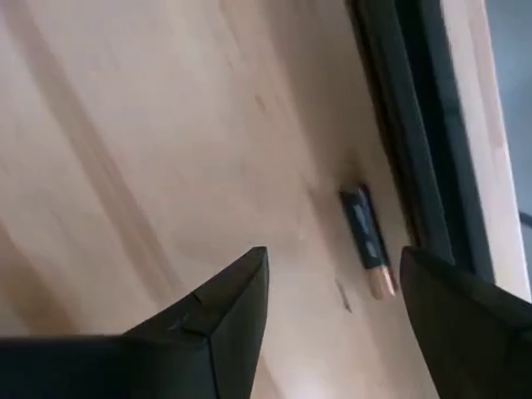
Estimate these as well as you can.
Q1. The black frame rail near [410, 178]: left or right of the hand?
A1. right

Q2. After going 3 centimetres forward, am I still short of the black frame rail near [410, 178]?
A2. no

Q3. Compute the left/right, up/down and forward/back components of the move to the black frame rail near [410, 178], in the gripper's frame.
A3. right: 2.3 centimetres, up: 2.2 centimetres, forward: 1.4 centimetres

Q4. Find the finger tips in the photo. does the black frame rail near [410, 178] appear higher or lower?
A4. higher

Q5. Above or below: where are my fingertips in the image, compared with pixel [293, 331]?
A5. above

